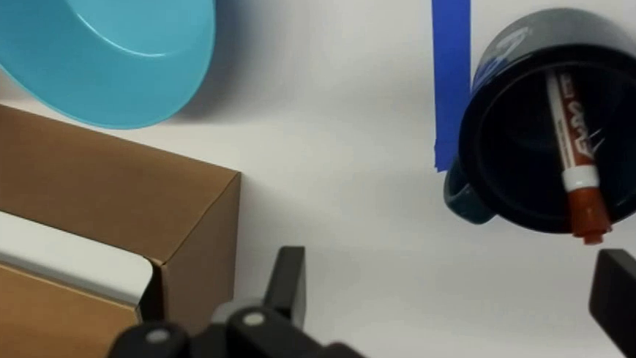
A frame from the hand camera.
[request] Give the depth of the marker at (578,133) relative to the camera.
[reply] 0.277m
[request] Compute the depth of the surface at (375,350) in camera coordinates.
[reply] 0.509m
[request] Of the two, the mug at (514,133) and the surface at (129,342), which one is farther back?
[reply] The mug at (514,133)
